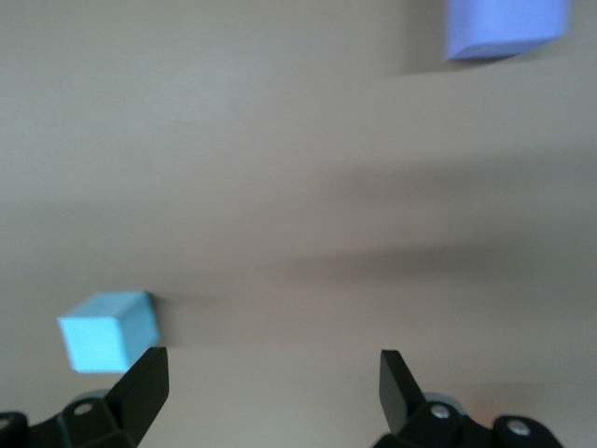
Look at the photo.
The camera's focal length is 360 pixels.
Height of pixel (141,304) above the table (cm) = 1.9
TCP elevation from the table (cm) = 20.5
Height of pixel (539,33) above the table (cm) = 5.8
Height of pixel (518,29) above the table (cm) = 5.9
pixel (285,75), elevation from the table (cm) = 0.0
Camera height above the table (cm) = 34.4
